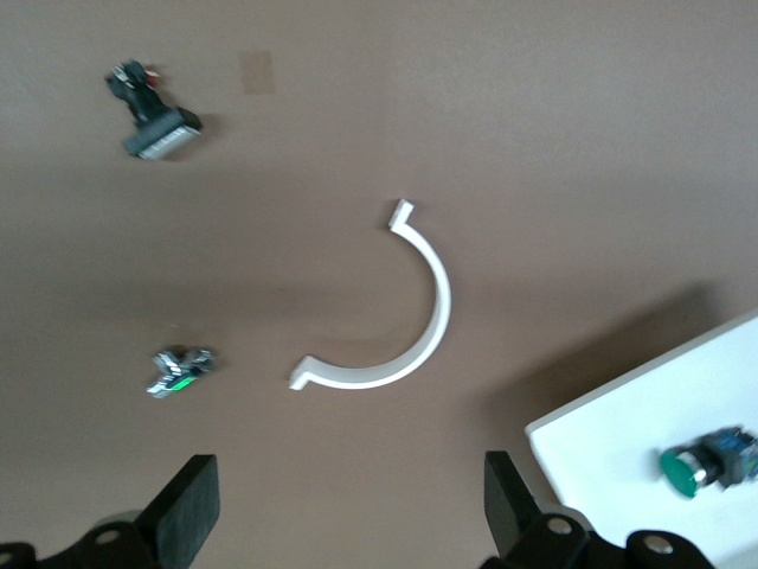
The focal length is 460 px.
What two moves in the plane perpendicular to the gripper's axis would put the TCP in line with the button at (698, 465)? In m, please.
0.285 m right; 0.111 m down
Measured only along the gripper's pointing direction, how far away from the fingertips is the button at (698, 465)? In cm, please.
~22.4 cm
